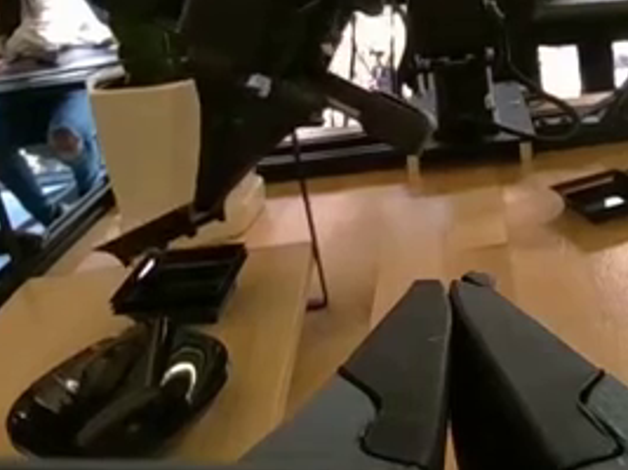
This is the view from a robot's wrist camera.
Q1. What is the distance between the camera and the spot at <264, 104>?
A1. roughly 38.3 centimeters

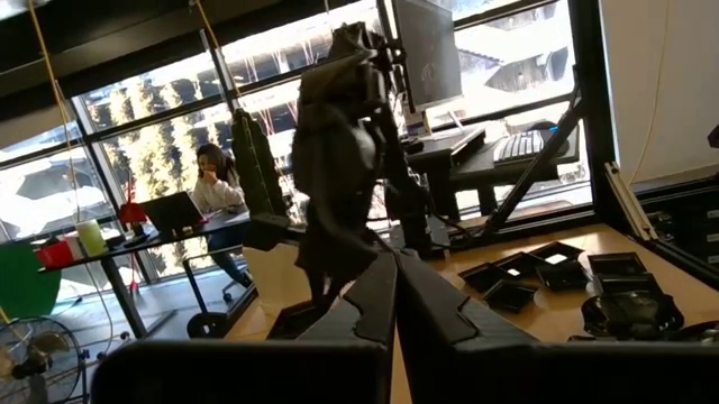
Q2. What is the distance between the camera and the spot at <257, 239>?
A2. roughly 40.2 centimeters

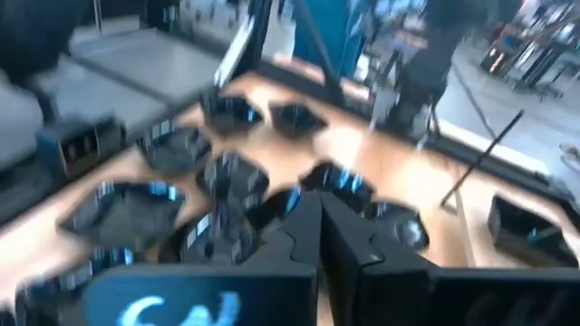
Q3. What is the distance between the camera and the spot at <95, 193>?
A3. roughly 27.8 centimeters

